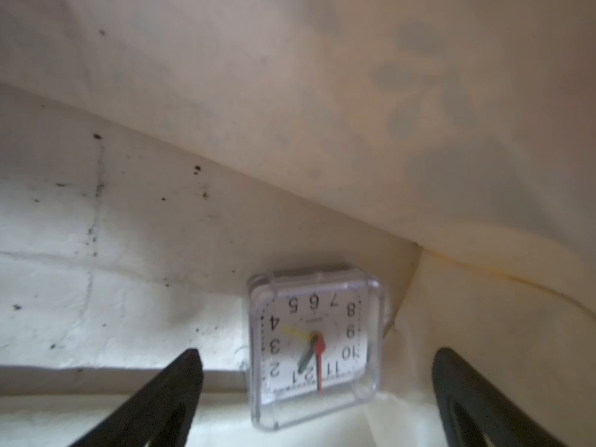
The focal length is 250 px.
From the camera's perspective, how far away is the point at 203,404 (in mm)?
124

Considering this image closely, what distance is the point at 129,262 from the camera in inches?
4.45

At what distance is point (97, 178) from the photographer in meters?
0.108

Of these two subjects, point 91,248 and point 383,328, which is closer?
point 91,248

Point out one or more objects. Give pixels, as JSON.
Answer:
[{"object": "small clear alarm clock", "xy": [314, 341]}]

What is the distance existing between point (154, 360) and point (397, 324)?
0.410ft

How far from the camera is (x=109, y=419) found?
6.7cm

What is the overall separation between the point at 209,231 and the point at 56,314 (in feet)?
0.213

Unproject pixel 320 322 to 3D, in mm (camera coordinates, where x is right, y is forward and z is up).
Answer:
(12, 131, -49)

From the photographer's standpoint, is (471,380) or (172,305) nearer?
(471,380)

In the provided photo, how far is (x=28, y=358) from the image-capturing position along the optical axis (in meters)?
0.107

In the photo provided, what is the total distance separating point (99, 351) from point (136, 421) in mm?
63

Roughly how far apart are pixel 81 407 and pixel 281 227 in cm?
10.9

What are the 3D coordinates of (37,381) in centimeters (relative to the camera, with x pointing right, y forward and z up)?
(-10.3, 10.9, -5.9)

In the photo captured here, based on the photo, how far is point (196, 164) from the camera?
117 millimetres

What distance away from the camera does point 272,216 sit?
0.125 m

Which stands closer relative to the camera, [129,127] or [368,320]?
[129,127]

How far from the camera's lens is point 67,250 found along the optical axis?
107 millimetres
